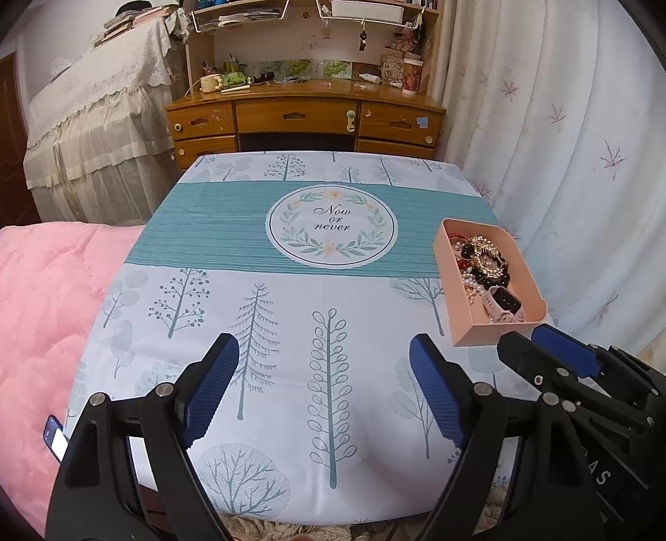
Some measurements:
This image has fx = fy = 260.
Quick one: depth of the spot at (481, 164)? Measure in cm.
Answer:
Approx. 66.6 cm
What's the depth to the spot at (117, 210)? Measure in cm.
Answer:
Approx. 105.8 cm
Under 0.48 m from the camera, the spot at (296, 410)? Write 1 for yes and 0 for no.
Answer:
1
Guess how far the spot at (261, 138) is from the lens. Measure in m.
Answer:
Approx. 0.957 m
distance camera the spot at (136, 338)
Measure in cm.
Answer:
Approx. 24.3 cm
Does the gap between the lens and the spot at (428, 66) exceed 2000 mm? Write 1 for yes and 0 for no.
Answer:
0
